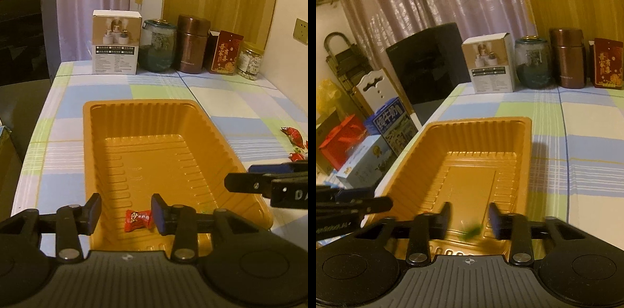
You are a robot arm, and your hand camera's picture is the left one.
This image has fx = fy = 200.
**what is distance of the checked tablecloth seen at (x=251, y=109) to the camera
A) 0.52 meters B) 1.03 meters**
A)

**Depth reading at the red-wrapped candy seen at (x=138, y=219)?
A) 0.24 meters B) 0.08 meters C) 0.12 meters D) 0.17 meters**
A)

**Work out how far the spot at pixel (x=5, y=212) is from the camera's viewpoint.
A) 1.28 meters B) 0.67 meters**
B)

